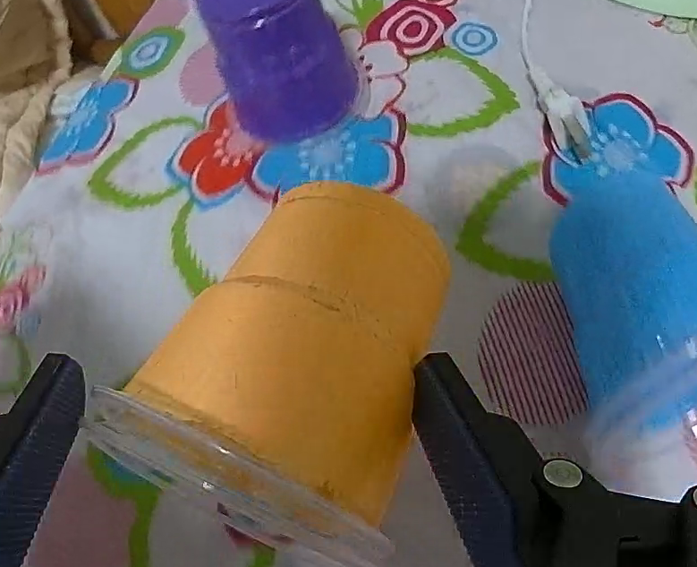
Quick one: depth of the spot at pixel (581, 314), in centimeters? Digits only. 16.8
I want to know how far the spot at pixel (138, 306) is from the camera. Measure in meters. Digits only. 0.241
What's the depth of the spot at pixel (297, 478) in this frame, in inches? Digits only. 3.7
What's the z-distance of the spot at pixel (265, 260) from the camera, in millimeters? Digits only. 124
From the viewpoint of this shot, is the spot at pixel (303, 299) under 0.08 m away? no
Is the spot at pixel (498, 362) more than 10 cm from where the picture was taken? yes
